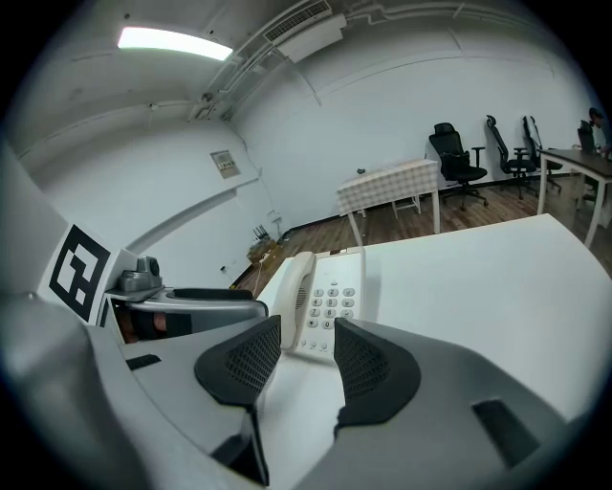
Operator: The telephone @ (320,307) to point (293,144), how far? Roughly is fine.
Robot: 288 centimeters
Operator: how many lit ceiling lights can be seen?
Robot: there is one lit ceiling light.
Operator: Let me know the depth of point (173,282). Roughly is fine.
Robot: 151 centimeters
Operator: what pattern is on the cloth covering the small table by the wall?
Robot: a checkered pattern
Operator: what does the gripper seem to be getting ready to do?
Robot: pick up the phone's handset
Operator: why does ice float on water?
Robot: ice floats because it's less dense than liquid water.
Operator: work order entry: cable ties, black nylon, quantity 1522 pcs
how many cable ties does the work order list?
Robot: the work order lists 1522 pcs of cable ties.
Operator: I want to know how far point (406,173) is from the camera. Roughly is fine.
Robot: 105 centimeters
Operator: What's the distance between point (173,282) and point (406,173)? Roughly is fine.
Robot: 295 centimeters
